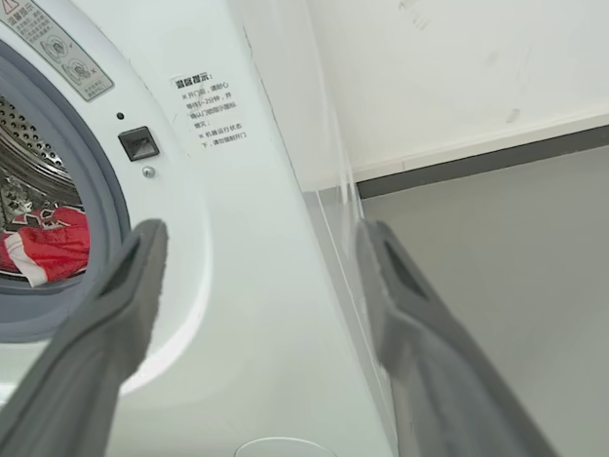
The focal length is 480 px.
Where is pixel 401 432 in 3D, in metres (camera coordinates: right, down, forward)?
(0.119, 0.251, 0.612)

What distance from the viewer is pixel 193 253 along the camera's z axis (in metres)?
0.373

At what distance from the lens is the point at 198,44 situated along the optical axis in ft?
0.845

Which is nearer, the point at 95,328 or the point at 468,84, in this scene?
the point at 95,328

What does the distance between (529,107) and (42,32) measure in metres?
0.858

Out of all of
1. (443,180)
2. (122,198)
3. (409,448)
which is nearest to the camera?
(122,198)

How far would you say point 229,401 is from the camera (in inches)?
18.54

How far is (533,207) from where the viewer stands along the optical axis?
878mm

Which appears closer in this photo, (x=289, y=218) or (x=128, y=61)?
(x=128, y=61)

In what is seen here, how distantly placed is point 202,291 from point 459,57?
27.05 inches

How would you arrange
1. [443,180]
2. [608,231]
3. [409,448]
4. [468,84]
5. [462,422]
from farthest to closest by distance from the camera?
[443,180] → [468,84] → [608,231] → [409,448] → [462,422]

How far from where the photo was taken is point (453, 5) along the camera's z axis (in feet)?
2.618

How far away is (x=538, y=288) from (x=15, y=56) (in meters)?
0.728

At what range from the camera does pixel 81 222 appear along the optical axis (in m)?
0.541

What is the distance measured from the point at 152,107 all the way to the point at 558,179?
32.78 inches

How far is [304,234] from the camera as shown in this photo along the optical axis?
0.339 m

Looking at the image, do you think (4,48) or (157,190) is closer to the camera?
(4,48)

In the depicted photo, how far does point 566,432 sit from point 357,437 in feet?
0.836

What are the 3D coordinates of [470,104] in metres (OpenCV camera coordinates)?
(0.305, -0.231, 0.907)

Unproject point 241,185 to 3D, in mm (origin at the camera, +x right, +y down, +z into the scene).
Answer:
(-43, -29, 314)

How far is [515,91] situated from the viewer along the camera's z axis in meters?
0.886

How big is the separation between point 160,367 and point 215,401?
6.9cm

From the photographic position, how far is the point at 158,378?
44.9 cm
